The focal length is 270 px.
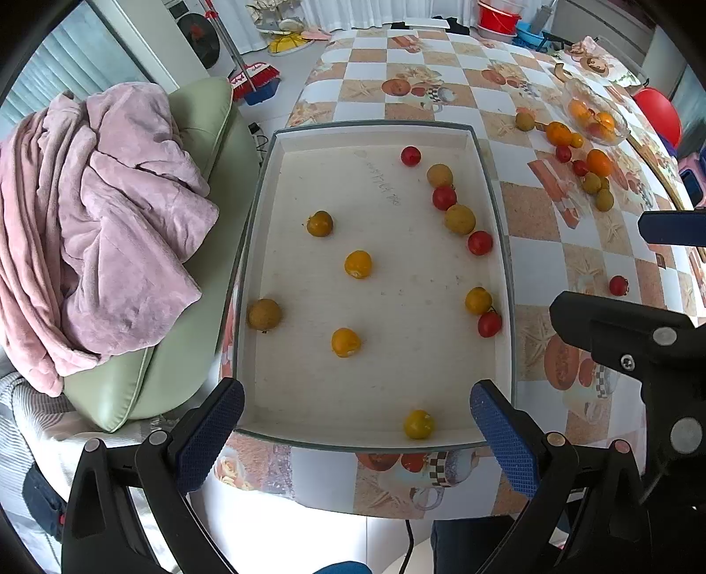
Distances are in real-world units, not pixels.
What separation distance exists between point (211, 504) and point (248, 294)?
1.07 meters

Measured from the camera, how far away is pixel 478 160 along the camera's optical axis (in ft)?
0.70

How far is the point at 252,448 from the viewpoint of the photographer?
0.21 m

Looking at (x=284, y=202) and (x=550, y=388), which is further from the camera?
(x=284, y=202)

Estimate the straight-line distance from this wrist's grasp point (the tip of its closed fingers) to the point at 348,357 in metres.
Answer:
0.08

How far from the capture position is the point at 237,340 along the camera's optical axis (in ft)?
0.64

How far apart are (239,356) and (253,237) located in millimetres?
102

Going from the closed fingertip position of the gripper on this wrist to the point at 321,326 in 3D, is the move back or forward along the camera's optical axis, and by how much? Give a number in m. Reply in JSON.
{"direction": "forward", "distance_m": 0.089}

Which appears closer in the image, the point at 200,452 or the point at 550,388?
the point at 200,452

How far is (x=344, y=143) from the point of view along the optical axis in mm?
258

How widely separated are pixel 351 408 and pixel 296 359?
0.06 meters

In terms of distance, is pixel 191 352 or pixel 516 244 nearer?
pixel 516 244

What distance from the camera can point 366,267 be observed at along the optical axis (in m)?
0.21

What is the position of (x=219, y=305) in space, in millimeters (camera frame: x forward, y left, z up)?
(665, 363, -10)

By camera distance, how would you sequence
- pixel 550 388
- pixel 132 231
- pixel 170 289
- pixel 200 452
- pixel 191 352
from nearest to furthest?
1. pixel 200 452
2. pixel 550 388
3. pixel 132 231
4. pixel 170 289
5. pixel 191 352

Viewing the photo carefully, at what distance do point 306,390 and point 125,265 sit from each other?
1.300 ft

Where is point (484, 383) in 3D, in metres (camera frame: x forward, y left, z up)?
(0.098, -0.052, -0.033)

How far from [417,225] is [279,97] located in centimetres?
146.7

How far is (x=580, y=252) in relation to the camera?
206 mm

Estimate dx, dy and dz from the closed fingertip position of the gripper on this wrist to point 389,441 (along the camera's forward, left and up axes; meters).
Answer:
(0.050, -0.025, -0.068)

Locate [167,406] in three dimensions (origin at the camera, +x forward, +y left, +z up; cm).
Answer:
(53.0, 47.6, -26.4)

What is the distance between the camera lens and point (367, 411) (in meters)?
0.20

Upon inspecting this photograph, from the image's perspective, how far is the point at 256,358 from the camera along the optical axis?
0.723 feet

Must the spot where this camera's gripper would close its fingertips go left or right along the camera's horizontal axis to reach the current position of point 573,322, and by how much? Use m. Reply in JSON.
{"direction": "right", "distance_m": 0.070}

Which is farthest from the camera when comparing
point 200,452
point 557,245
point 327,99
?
point 327,99

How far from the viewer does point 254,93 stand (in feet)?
3.56

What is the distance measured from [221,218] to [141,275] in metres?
0.32
